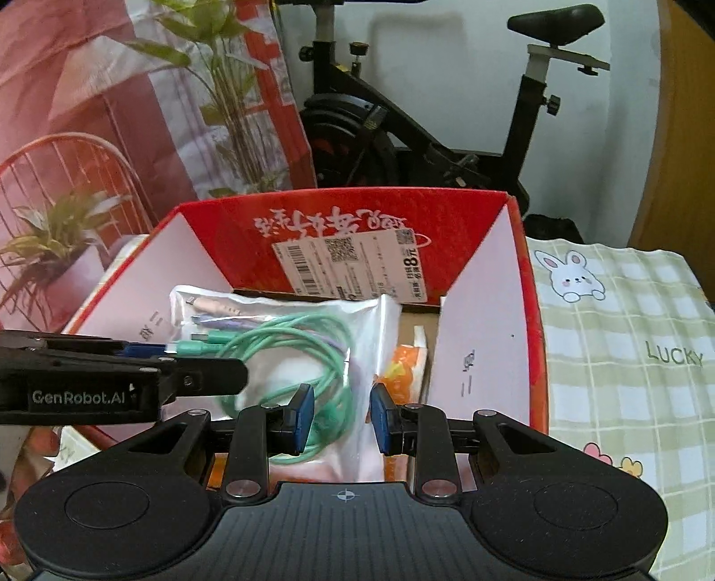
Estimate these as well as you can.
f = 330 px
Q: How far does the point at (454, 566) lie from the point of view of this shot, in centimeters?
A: 3.7 cm.
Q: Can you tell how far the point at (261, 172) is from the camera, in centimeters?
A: 81.1 cm.
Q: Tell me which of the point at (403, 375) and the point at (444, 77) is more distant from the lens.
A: The point at (444, 77).
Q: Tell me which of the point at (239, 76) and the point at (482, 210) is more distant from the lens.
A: The point at (239, 76).
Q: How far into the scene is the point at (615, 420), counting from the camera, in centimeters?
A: 19.1 cm.
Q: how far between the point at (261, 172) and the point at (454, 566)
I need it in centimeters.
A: 90.6 cm.
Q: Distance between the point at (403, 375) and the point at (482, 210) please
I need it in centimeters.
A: 13.2 cm.
